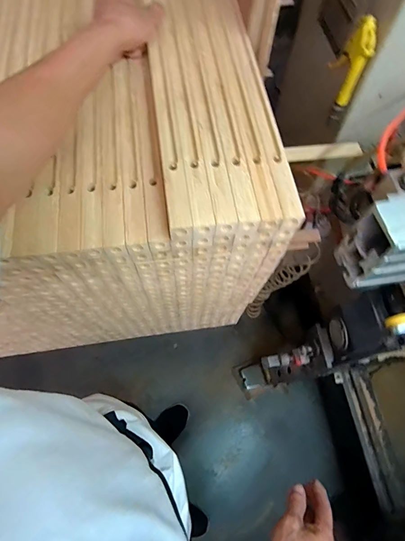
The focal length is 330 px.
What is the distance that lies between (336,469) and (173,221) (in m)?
1.433

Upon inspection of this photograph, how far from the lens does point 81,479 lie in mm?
250

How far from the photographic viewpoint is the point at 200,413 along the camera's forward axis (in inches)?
56.54

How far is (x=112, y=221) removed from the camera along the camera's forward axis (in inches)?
14.62

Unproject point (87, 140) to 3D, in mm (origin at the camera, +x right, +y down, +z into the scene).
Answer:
(-146, -163, 414)

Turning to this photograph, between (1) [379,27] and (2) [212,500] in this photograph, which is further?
(2) [212,500]

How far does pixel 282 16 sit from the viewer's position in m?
0.807

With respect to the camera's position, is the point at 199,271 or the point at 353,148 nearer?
the point at 199,271

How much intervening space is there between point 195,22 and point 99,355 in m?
1.344

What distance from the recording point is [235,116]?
416 mm

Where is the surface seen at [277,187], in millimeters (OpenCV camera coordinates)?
(83, -92, 366)

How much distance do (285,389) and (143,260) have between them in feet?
4.086

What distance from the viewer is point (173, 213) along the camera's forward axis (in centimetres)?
34.2

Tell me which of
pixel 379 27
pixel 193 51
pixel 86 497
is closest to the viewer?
pixel 86 497

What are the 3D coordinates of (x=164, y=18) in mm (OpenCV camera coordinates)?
(-55, -370, 483)

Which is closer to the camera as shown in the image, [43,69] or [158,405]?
[43,69]

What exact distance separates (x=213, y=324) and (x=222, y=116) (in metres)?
0.544

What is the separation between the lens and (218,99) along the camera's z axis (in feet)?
1.407

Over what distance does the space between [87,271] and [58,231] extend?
6.2 cm

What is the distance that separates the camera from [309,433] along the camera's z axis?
144.0 cm

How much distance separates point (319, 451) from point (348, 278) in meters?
1.313

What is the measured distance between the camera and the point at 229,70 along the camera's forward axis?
455 millimetres

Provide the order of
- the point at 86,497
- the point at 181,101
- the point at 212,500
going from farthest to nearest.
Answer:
1. the point at 212,500
2. the point at 181,101
3. the point at 86,497
